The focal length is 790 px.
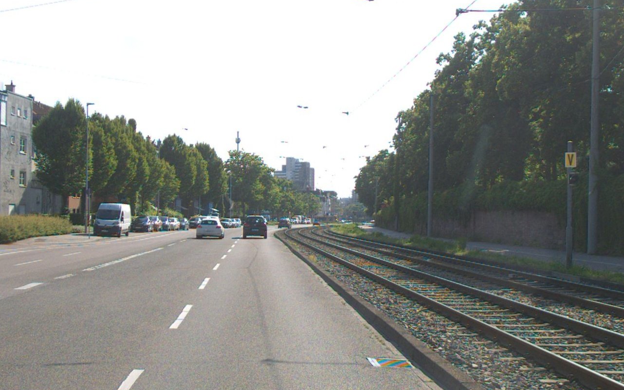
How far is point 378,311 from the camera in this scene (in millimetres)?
12463

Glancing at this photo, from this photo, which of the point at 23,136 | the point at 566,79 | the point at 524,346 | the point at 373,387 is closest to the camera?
the point at 373,387

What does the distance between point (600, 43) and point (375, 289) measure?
20.0 m

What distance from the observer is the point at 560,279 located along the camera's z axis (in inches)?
796

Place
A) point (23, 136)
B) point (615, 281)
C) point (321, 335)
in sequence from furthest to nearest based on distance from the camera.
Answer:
point (23, 136)
point (615, 281)
point (321, 335)

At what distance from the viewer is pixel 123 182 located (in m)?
78.2

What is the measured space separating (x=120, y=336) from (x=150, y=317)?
1.91 metres

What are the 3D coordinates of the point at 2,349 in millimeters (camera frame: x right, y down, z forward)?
(-3550, 1687, 8835)

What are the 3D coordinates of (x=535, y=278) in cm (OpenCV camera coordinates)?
(616, 219, 2197)

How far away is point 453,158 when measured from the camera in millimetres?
55363

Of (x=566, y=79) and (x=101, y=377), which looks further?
(x=566, y=79)

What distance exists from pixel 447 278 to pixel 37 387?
650 inches

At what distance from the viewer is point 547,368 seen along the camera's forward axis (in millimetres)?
8672

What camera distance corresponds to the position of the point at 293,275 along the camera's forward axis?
70.0 feet

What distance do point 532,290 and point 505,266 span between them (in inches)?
353

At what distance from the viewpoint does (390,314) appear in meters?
12.3

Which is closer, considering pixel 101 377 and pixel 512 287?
pixel 101 377

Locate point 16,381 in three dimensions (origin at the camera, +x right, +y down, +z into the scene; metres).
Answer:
(-2.74, 1.65, 7.15)

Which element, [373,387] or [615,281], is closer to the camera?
[373,387]

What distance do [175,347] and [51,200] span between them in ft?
239

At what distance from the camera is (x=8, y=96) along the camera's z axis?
65.6 m

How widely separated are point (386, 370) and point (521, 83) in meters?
36.3

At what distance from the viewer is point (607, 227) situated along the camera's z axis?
31.3m
